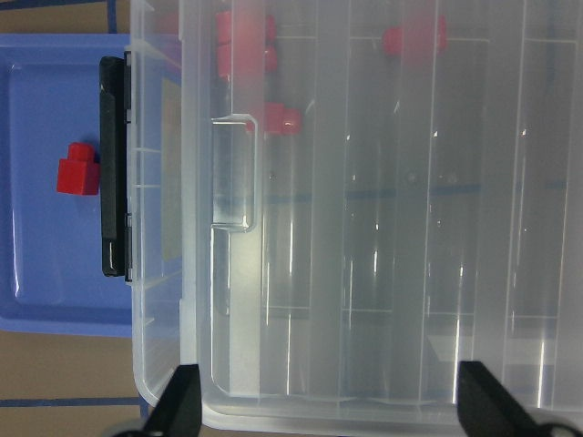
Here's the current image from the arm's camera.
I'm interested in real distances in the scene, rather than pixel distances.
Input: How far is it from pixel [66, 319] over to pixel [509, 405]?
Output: Roughly 48cm
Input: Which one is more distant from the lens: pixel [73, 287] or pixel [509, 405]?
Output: Pixel [73, 287]
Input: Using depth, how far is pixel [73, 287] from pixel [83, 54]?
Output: Roughly 26cm
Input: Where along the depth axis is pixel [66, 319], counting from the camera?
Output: Roughly 48cm
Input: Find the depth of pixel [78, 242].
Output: Roughly 49cm
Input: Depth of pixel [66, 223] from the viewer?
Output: Roughly 49cm
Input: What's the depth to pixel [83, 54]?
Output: Roughly 46cm
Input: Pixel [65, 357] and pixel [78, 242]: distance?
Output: Roughly 14cm
